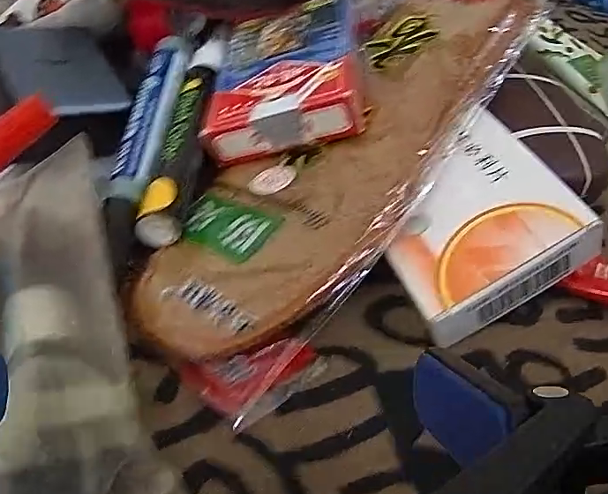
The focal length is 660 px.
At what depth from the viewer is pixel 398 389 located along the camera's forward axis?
0.199 m

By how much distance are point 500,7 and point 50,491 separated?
246 millimetres

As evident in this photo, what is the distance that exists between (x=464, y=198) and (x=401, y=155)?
0.028m

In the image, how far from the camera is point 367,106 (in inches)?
9.96

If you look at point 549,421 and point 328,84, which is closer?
point 549,421

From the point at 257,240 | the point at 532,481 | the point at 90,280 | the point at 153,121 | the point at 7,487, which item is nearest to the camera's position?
the point at 532,481

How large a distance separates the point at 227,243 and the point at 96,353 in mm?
63

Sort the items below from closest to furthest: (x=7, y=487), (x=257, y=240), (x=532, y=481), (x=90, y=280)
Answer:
1. (x=532, y=481)
2. (x=7, y=487)
3. (x=90, y=280)
4. (x=257, y=240)

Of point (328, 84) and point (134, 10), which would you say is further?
point (134, 10)

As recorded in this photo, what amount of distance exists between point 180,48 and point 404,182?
0.124 m

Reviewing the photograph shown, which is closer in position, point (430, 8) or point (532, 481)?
point (532, 481)

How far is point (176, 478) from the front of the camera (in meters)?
0.168

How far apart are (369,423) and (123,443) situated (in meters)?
0.071

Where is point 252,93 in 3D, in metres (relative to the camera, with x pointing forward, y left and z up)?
(0.256, 0.020, 0.061)

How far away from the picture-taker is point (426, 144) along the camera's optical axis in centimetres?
23.2

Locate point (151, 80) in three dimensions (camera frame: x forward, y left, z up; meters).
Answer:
(0.266, 0.063, 0.070)

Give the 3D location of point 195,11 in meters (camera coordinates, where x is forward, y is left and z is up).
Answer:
(0.280, 0.047, 0.105)

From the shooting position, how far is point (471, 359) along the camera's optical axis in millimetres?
211

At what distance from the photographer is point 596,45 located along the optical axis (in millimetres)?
434

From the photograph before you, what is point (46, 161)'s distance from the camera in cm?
23.3

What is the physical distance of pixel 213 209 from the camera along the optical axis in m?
0.234

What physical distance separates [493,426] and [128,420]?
9.7 cm

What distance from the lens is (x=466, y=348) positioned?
215mm
